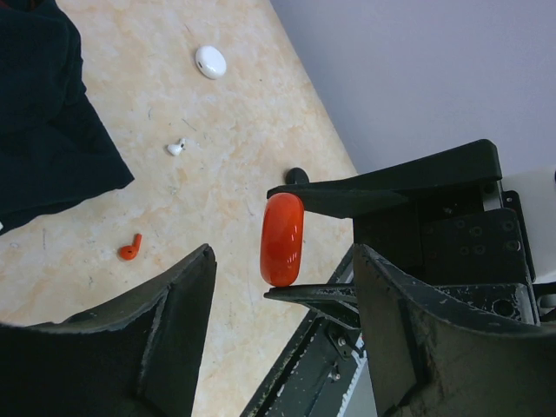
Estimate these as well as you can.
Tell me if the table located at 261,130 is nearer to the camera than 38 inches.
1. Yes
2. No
1
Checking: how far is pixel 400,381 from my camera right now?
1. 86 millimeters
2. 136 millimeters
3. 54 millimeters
1
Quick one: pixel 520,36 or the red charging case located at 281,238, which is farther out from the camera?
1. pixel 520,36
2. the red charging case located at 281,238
1
